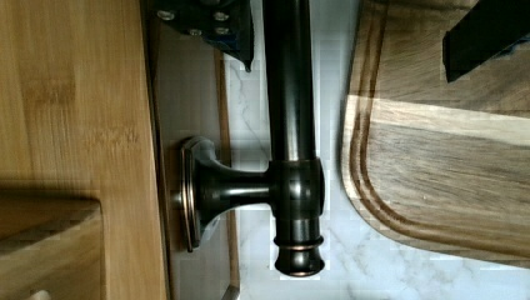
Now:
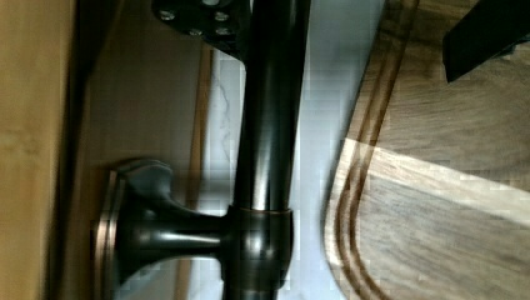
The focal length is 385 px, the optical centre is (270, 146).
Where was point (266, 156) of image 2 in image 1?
[293, 118]
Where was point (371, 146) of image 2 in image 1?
[370, 98]
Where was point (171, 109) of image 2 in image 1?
[204, 93]
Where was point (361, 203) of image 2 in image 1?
[369, 146]
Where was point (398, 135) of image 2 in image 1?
[391, 85]
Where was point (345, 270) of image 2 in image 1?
[363, 201]
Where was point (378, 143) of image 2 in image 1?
[375, 94]
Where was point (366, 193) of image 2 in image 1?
[371, 137]
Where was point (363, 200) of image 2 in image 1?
[369, 143]
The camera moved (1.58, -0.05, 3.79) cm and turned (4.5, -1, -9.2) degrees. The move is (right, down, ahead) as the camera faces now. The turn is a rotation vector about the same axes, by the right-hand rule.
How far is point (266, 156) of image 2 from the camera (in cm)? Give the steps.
In image 1: (293, 118)
Lens distortion: small
Without the rotation = (293, 118) rotated by (-4.5, 1, 9.2) degrees = (301, 153)
Shift in x = 301 - 266 = 35 px
Pixels from centre = 301 - 270 = 31 px
Depth = (focal length × move right - pixels from centre × move ahead) / shift = (385 × 1.58 - 31 × 3.79) / 35 = (608.3 - 117.49) / 35 = 490.81 / 35 = 14.0 cm
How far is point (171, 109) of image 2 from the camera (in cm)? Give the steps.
In image 1: (204, 93)
Lens distortion: small
Without the rotation = (204, 93) rotated by (-4.5, 1, 9.2) degrees = (218, 114)
Shift in x = 218 - 171 = 47 px
Pixels from centre = 218 - 270 = -52 px
Depth = (focal length × move right - pixels from centre × move ahead) / shift = (385 × 1.58 - (-52) × 3.79) / 47 = (608.3 - (-197.08)) / 47 = 805.38 / 47 = 17.1 cm
